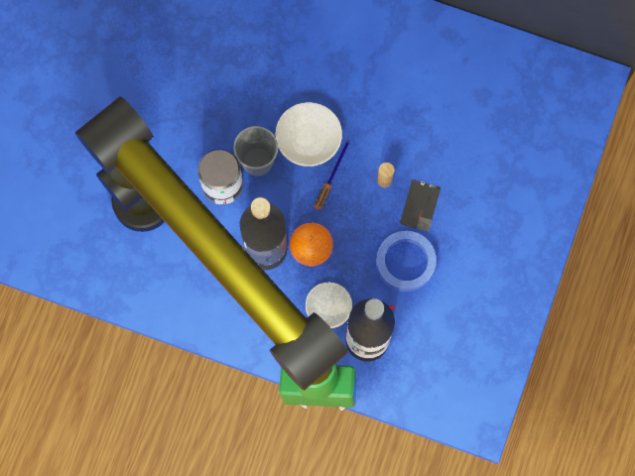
What's the distance from my viewpoint to point [213, 406] (m)?
3.24
camera to point [303, 134] distance pls
(Unit: m)
2.74
how far away is the can at [220, 176] from the bowl at [309, 134]
(Unit: m)
0.21
How far is point [315, 147] to the bottle at [264, 233] (m)?
0.31
What's the distance to point [472, 49] from the camera position (m)?
2.78
In the actual world, point [629, 56] is how far from the cylinder at [385, 175] (m)?
0.50
What depth would a depth sensor at the camera report for the bowl at [309, 134] (m)?
2.74
How far does the camera sit from the cylinder at [385, 175] (m)?
2.66
